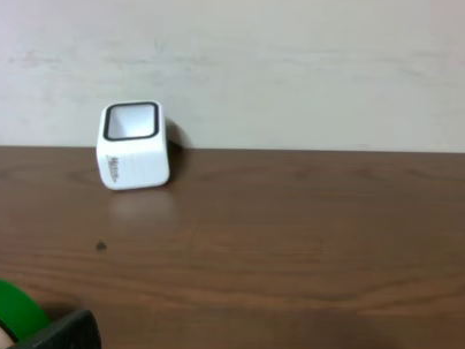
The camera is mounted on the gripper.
Input: To bring the camera into contact with one of the white barcode scanner or the green cap located at (5,303), which needs less travel?
Output: the green cap
Input: If the white barcode scanner were pushed to the right in the image, would it end up nearer the photo's centre?
Output: yes
